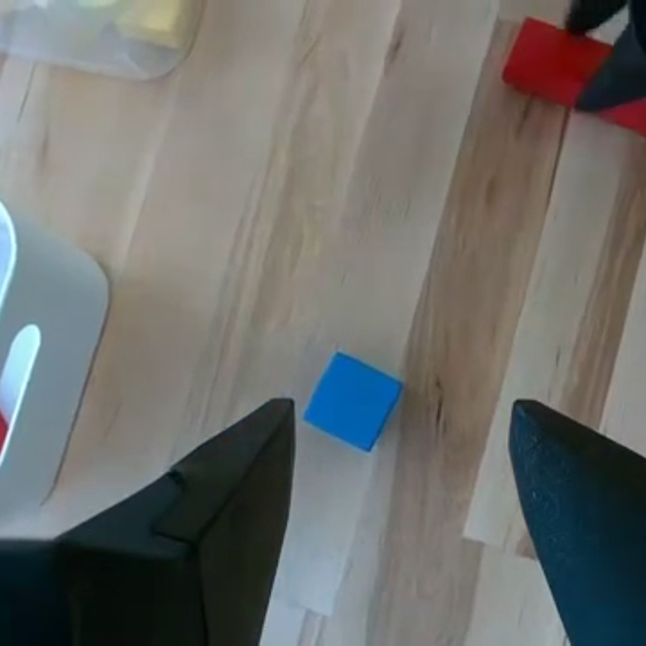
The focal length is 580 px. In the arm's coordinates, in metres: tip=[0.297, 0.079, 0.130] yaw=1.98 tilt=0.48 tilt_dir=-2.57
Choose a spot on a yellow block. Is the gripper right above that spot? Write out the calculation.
Yellow block: pixel (165, 33)
Spot straight below the gripper: (411, 412)
Offset right in the image ≈ -0.110 m
Offset up in the image ≈ 0.172 m
Image right, in the arm's axes = (cos(yaw), sin(yaw)) = (cos(1.98), sin(1.98)) = (-0.398, 0.917)
Image up, in the arm's axes = (-sin(yaw), cos(yaw)) = (-0.917, -0.398)
Move = offset right × image right + offset up × image up = -0.110 × (-0.398, 0.917) + 0.172 × (-0.917, -0.398) = (-0.114, -0.169) m
Goal = tip + move = (0.297, 0.079) + (-0.114, -0.169) = (0.183, -0.090) m
Distance to move = √((-0.114)² + (-0.169)²) = 0.204 m
Lined up (within 0.02 m)? 0.204 ≥ 0.02, so no
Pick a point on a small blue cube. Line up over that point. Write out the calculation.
Small blue cube: pixel (357, 392)
Spot straight below the gripper: (411, 412)
Offset right in the image ≈ -0.021 m
Offset up in the image ≈ 0.009 m
Image right, in the arm's axes = (cos(yaw), sin(yaw)) = (cos(1.98), sin(1.98)) = (-0.398, 0.917)
Image up, in the arm's axes = (-sin(yaw), cos(yaw)) = (-0.917, -0.398)
Move = offset right × image right + offset up × image up = -0.021 × (-0.398, 0.917) + 0.009 × (-0.917, -0.398) = (0.000, -0.023) m
Goal = tip + move = (0.297, 0.079) + (0.000, -0.023) = (0.297, 0.056) m
Distance to move = √(0.000² + (-0.023)²) = 0.023 m
Lined up already (within 0.02 m)? 0.023 ≥ 0.02, so no
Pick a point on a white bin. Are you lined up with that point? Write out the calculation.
White bin: pixel (18, 298)
Spot straight below the gripper: (411, 412)
Offset right in the image ≈ -0.130 m
Offset up in the image ≈ 0.039 m
Image right, in the arm's axes = (cos(yaw), sin(yaw)) = (cos(1.98), sin(1.98)) = (-0.398, 0.917)
Image up, in the arm's axes = (-sin(yaw), cos(yaw)) = (-0.917, -0.398)
Move = offset right × image right + offset up × image up = -0.130 × (-0.398, 0.917) + 0.039 × (-0.917, -0.398) = (0.016, -0.135) m
Goal = tip + move = (0.297, 0.079) + (0.016, -0.135) = (0.313, -0.056) m
Distance to move = √(0.016² + (-0.135)²) = 0.136 m
Lined up (within 0.02 m)? 0.136 ≥ 0.02, so no
